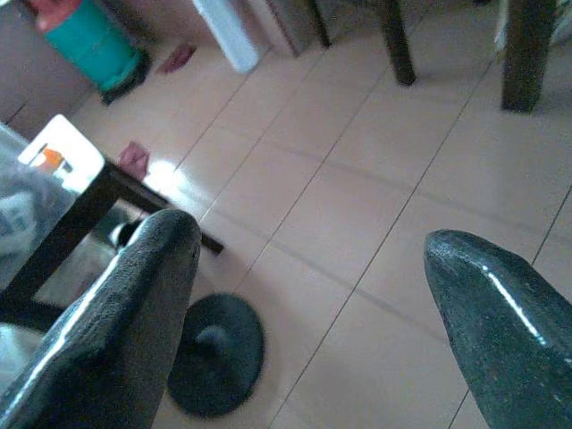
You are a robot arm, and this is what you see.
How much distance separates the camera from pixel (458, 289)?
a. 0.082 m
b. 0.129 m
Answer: a.
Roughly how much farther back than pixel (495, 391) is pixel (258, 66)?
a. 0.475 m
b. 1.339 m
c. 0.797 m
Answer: b.
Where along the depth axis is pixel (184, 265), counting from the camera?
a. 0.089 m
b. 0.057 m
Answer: a.
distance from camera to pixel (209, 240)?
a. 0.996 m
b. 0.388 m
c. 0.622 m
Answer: a.
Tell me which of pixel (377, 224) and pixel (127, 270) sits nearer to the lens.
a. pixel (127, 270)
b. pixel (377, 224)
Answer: a.
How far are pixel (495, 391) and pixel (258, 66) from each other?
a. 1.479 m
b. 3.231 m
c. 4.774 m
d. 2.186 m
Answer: a.
